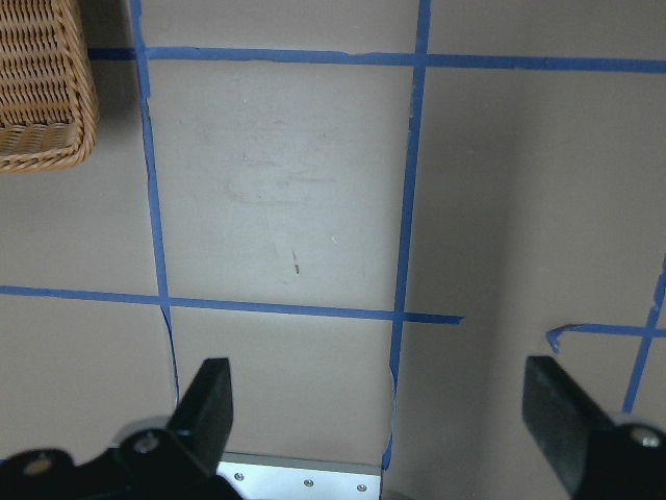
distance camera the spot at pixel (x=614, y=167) around 41.9 centimetres
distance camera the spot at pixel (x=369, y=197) around 44.7 centimetres
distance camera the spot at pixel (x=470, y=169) around 43.0 centimetres
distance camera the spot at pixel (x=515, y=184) around 43.2 centimetres
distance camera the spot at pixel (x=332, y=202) around 45.2 centimetres
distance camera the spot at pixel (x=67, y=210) around 47.6 centimetres
